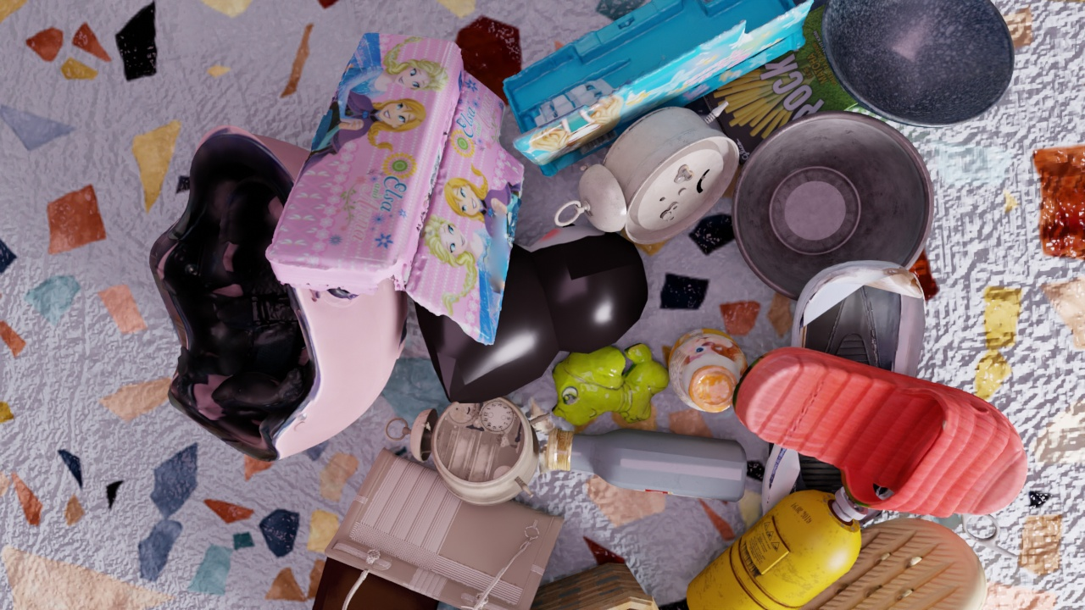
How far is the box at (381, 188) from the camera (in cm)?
54.5
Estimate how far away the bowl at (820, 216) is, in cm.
61.3
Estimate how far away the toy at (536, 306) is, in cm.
62.1
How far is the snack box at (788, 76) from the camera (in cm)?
62.4
